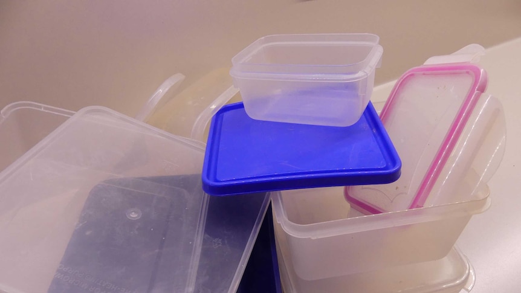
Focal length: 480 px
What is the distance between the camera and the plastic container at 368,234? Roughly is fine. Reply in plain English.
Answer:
It's about 39 centimeters away.
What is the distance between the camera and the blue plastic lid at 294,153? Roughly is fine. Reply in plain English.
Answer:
It's about 40 centimeters away.
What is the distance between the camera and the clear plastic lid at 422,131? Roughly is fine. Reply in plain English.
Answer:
It's about 41 centimeters away.
